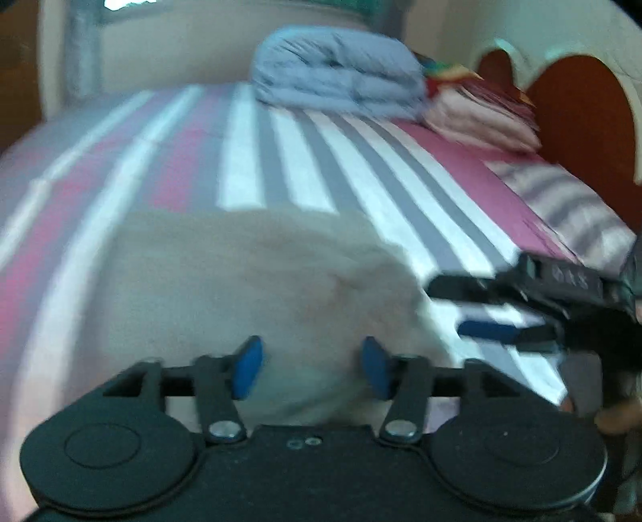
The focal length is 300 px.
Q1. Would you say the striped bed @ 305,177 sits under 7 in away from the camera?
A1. nope

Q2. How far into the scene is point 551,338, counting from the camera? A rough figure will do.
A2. ~13 cm

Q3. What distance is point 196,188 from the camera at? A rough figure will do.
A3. ~38 cm

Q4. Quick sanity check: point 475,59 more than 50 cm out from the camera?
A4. yep

